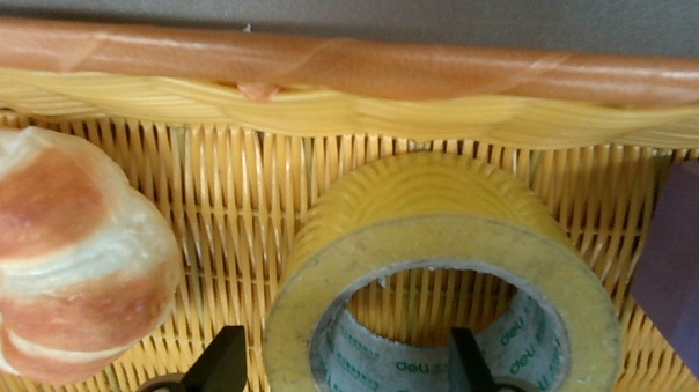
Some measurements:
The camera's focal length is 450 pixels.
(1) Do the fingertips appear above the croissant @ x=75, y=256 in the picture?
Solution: No.
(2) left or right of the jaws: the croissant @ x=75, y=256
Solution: Left.
